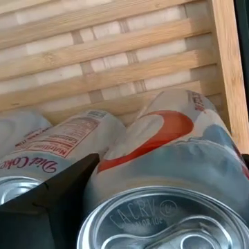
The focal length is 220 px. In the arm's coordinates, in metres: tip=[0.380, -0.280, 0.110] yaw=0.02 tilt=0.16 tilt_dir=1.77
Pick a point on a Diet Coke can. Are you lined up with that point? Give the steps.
Diet Coke can: at (168, 166)
Where the gripper would land: (174, 162)
Error right in the image: about -0.005 m
Error up in the image: about 0.013 m
Image right, in the arm's axes = (cos(yaw), sin(yaw)) = (cos(0.02), sin(0.02)) = (1.000, 0.020)
Image up, in the arm's axes = (-sin(yaw), cos(yaw)) = (-0.020, 1.000)
Move = error right * image right + error up * image up = -0.005 * (1.000, 0.020) + 0.013 * (-0.020, 1.000) = (-0.005, 0.013) m
Target = tip + move = (0.380, -0.280) + (-0.005, 0.013) = (0.375, -0.267) m
Length of the move = sqrt((-0.005)^2 + 0.013^2) = 0.014 m
Lined up (within 0.02 m)? 0.014 < 0.02, so yes
